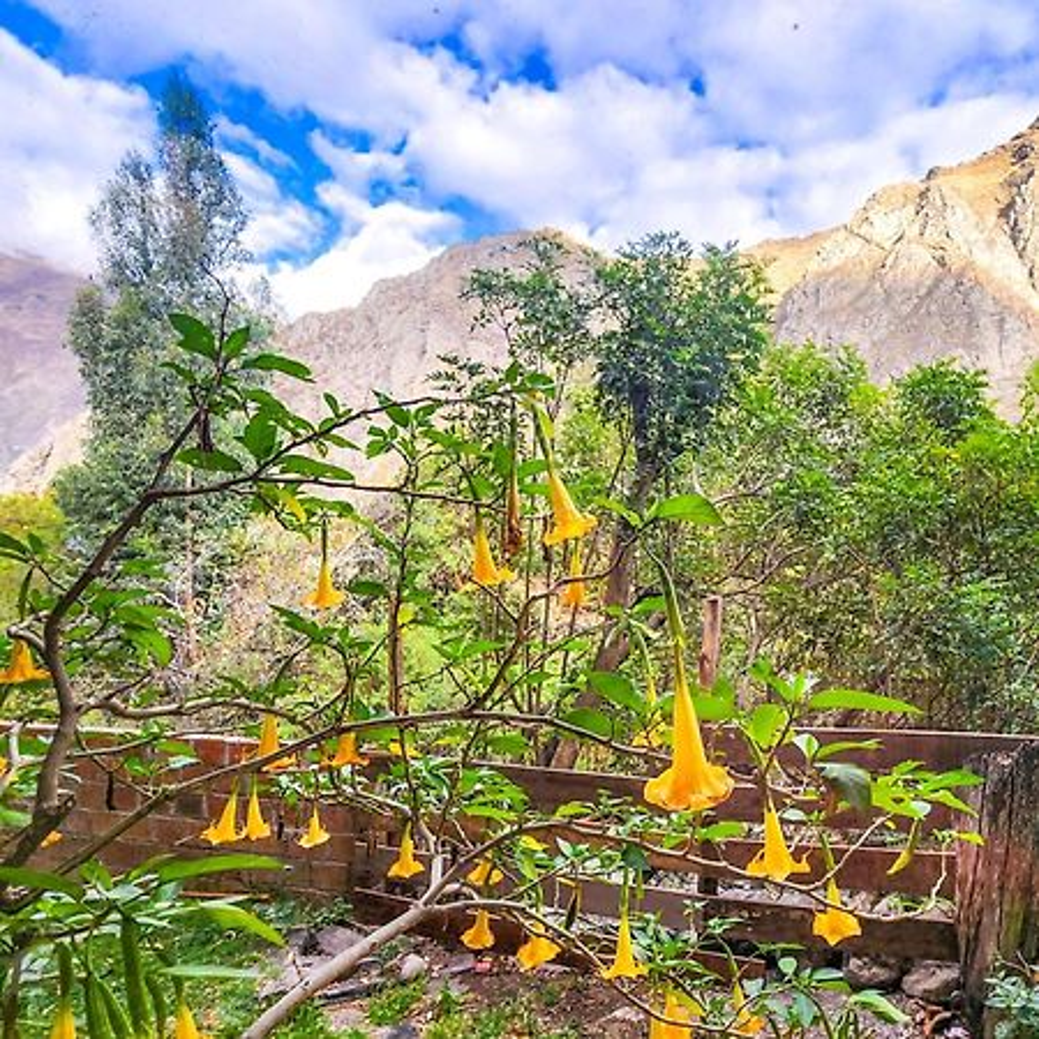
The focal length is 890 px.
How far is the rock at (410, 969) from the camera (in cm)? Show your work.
Opposite edges: (398, 967), (428, 967)
Actual size ≈ 7.5 cm
Size in the image = 428 - 398 = 30 px
Distance from the camera = focal length × actual size / size in the image = 890 × 7.5 / 30 = 222.5 cm
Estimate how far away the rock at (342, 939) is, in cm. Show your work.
Opposite edges: (320, 955), (362, 933)
Actual size ≈ 13.0 cm
Size in the image = √((362 - 320)² + (955 - 933)²) = 47 px
Distance from the camera = focal length × actual size / size in the image = 890 × 13.0 / 47 = 246.2 cm
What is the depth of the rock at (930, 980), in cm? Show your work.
Opposite edges: (900, 982), (960, 982)
Actual size ≈ 12.6 cm
Size in the image = 960 - 900 = 60 px
Distance from the camera = focal length × actual size / size in the image = 890 × 12.6 / 60 = 186.9 cm
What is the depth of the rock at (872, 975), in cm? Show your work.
Opposite edges: (843, 972), (902, 974)
Actual size ≈ 12.8 cm
Size in the image = √((902 - 843)² + (974 - 972)²) = 59 px
Distance from the camera = focal length × actual size / size in the image = 890 × 12.8 / 59 = 193.1 cm
